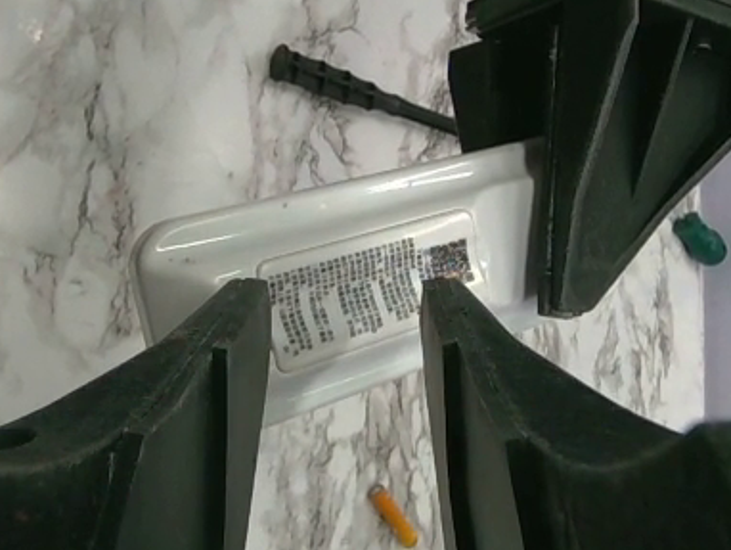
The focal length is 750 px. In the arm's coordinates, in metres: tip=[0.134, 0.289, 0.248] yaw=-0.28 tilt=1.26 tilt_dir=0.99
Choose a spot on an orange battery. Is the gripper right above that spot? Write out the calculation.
Orange battery: pixel (377, 495)
Going straight down, the gripper lands at: (302, 304)
Gap right in the image ≈ 0.220 m
Gap up in the image ≈ -0.071 m
Image right, in the arm's axes = (cos(yaw), sin(yaw)) = (cos(-0.28), sin(-0.28)) = (0.961, -0.276)
Image up, in the arm's axes = (-sin(yaw), cos(yaw)) = (0.276, 0.961)
Move = gap right * image right + gap up * image up = 0.220 * (0.961, -0.276) + (-0.071) * (0.276, 0.961) = (0.192, -0.129) m
Goal = tip + move = (0.134, 0.289) + (0.192, -0.129) = (0.326, 0.160) m
Length of the move = sqrt(0.192^2 + (-0.129)^2) = 0.231 m
Lined up (within 0.02 m)? 0.231 >= 0.02, so no
